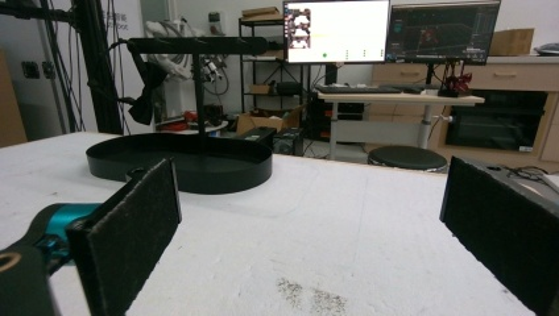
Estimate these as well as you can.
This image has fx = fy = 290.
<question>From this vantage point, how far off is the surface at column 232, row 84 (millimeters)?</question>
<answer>Somewhere near 3462 mm.</answer>
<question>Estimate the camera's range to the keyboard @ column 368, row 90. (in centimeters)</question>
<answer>The keyboard @ column 368, row 90 sits about 156.2 cm away.</answer>
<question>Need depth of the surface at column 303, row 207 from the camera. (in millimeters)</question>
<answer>About 328 mm from the camera.</answer>
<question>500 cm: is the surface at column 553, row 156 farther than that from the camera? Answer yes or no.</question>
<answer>no</answer>
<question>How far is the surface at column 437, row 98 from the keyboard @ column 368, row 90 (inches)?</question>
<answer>I get 13.5 in.</answer>
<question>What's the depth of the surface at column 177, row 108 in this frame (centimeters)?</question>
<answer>I'd estimate 310.0 cm.</answer>
